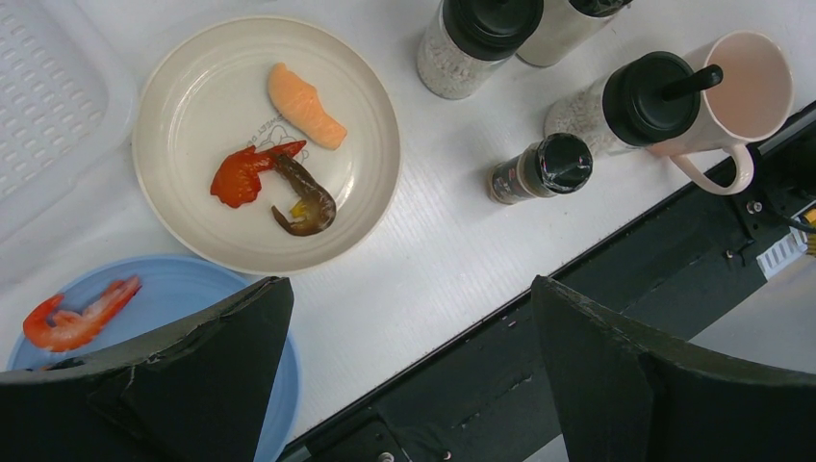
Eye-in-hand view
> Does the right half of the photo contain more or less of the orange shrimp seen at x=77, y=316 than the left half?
Less
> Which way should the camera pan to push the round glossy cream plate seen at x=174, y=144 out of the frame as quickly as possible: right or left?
Right
